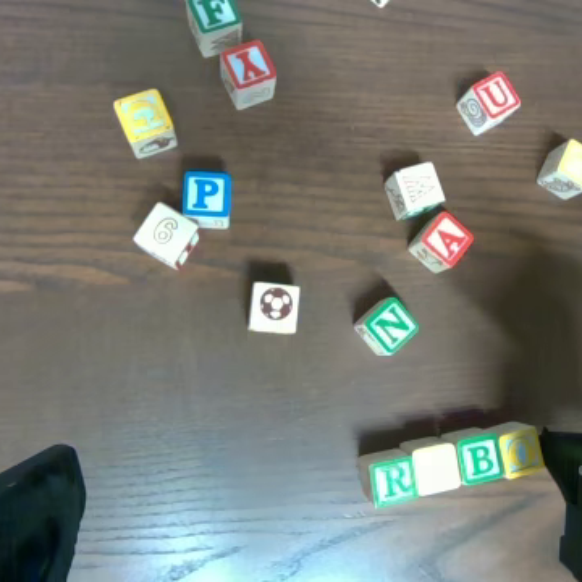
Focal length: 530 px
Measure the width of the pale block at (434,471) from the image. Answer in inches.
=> 1.2
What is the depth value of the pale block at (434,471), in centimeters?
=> 34.4
